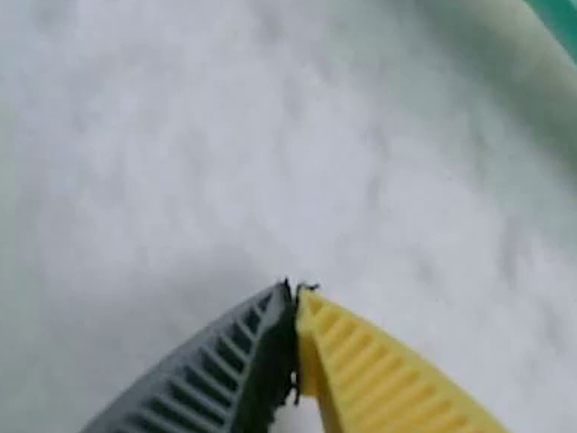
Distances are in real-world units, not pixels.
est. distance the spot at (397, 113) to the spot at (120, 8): 0.07 m.
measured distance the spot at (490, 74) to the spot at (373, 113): 0.03 m.
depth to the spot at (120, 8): 0.17 m.
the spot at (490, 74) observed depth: 0.15 m.
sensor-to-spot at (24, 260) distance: 0.17 m.
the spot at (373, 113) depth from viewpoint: 0.16 m.
